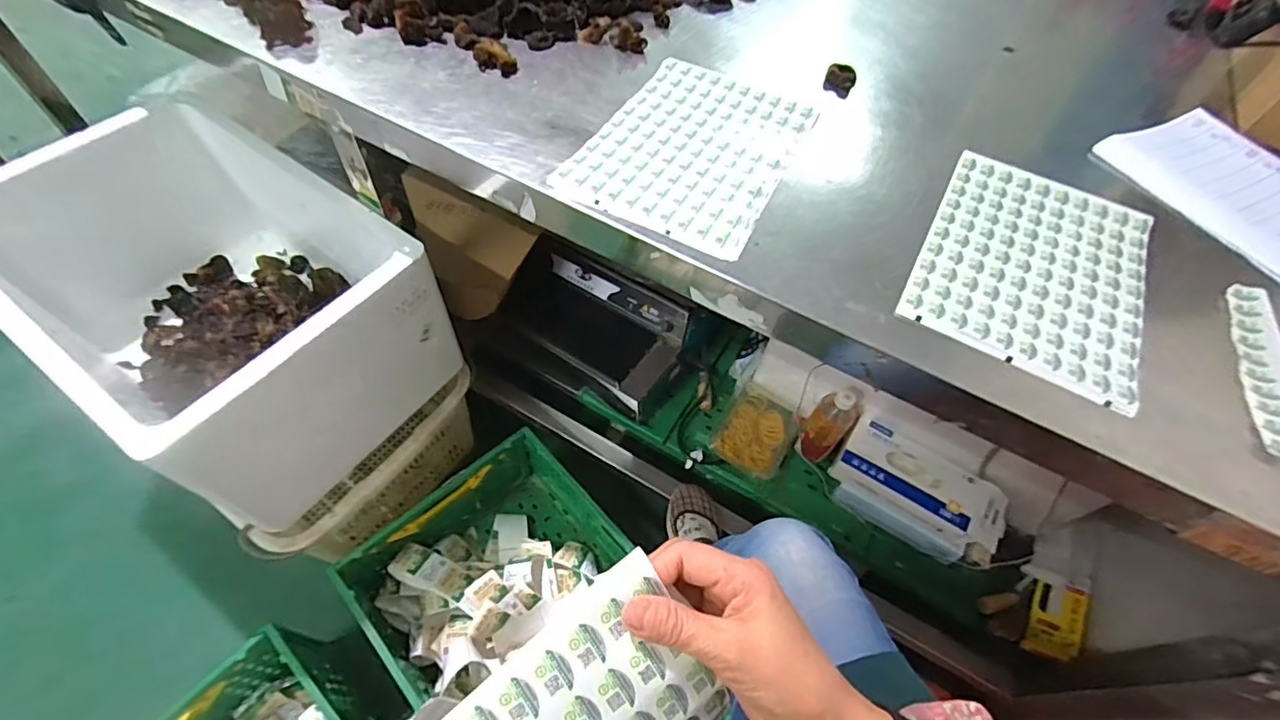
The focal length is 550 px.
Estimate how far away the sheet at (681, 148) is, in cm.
61.7
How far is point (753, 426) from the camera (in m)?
1.043
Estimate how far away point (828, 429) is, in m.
0.959
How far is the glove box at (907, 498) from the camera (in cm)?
95.9
